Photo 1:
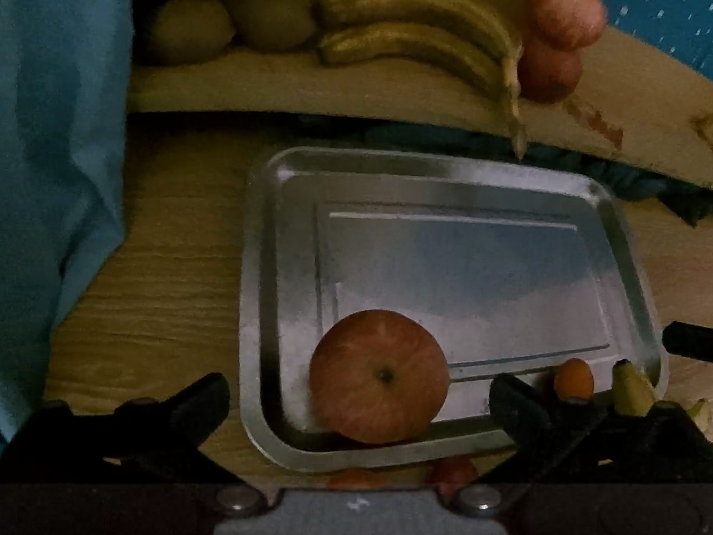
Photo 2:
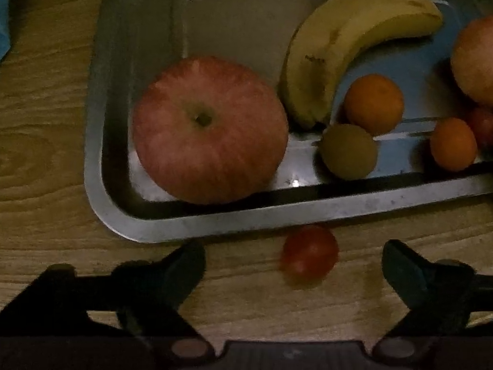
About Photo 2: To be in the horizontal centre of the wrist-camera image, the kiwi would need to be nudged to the left.
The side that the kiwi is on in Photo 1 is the left.
